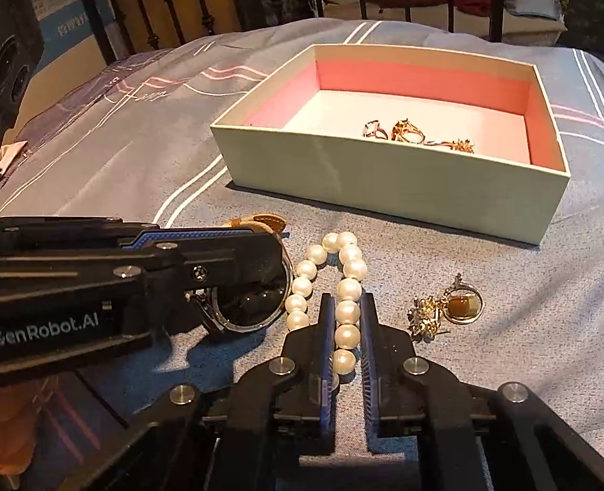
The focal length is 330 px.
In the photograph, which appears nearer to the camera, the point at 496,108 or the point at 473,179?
the point at 473,179

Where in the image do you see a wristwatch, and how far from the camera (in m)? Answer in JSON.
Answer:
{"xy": [249, 295], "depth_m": 0.134}

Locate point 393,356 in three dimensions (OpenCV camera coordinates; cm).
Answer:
(2.5, 3.2, 8.6)

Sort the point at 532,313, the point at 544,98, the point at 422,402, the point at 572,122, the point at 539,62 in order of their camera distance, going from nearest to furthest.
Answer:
1. the point at 422,402
2. the point at 532,313
3. the point at 544,98
4. the point at 572,122
5. the point at 539,62

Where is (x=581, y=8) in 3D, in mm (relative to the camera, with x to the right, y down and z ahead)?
(1729, -1498, 1042)

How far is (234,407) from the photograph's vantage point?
0.066 m

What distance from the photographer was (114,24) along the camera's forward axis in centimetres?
81.7

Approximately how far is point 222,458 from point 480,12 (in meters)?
1.398

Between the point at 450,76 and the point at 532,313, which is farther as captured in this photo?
the point at 450,76

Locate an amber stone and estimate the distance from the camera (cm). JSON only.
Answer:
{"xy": [454, 303], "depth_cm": 12.7}

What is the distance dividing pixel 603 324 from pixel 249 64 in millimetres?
401

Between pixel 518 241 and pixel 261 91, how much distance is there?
0.196 metres

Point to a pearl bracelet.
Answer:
(349, 289)

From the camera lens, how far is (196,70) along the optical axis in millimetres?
402

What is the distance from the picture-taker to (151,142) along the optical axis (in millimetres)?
282

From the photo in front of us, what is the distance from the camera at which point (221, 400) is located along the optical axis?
74 millimetres

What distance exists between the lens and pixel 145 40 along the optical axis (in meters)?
0.836

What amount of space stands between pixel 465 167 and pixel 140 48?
3.798 ft

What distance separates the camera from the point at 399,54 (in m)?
0.228

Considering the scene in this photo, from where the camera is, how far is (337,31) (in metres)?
0.350
